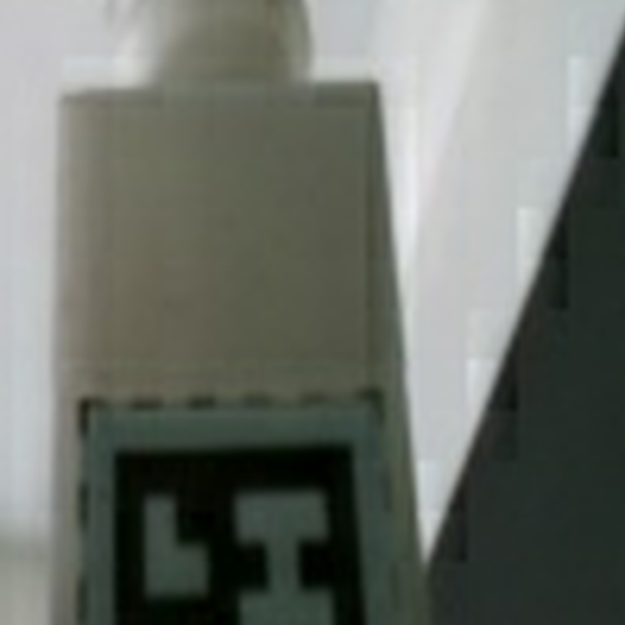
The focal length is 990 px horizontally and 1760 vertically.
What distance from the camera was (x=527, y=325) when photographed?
0.788ft

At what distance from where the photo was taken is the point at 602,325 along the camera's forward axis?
9.60 inches

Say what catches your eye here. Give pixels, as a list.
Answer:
- leg (249,451)

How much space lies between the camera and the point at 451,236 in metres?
0.187

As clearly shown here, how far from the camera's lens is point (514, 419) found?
254mm

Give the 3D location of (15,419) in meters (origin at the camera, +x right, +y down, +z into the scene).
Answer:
(-0.067, 0.013, 0.219)

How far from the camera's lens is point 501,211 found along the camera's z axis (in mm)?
184

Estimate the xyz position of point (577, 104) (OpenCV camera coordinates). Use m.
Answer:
(0.043, -0.019, 0.176)

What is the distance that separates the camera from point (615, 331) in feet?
0.804

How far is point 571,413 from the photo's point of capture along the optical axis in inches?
10.07

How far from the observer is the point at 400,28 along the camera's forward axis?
188 mm
